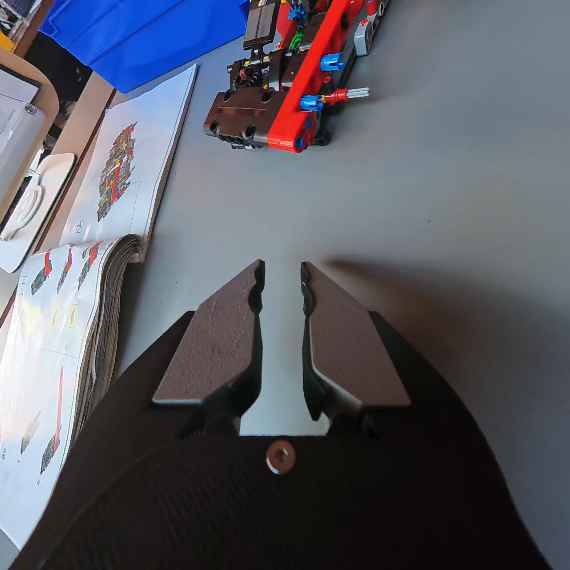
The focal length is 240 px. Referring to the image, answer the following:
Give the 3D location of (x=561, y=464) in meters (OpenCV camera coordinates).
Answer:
(0.103, 0.067, 0.091)

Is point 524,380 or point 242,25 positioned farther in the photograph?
point 242,25

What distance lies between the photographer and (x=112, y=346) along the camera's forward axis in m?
0.215

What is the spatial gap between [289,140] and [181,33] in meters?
0.344

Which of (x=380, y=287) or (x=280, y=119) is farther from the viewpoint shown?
(x=380, y=287)

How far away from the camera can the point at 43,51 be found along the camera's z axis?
1.308m

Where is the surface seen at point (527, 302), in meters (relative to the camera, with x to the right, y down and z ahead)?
(0.108, 0.008, 0.109)

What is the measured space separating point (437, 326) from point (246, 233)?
14.4 centimetres

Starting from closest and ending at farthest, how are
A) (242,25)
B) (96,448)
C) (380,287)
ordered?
(96,448), (380,287), (242,25)

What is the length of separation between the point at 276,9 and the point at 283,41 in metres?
0.021

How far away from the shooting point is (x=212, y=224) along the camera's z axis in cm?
21.6

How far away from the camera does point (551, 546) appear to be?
3.40 inches

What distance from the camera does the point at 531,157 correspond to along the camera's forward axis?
4.91 inches

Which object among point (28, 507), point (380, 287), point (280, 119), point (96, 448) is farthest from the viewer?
point (28, 507)

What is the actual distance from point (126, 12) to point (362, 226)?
1.268ft

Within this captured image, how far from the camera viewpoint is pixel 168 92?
32.5 centimetres

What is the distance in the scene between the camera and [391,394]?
6.6 cm

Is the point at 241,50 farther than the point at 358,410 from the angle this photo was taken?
Yes

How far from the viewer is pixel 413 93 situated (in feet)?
0.543

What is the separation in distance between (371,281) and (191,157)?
233mm

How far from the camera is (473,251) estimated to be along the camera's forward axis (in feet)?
0.406

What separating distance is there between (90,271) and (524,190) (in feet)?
1.031

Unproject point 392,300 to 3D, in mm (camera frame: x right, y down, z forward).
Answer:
(59, 9, 134)
